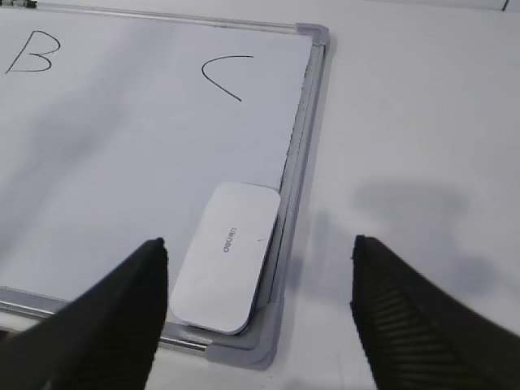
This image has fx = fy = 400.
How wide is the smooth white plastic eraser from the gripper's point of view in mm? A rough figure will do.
65 mm

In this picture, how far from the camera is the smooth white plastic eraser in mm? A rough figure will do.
306 mm

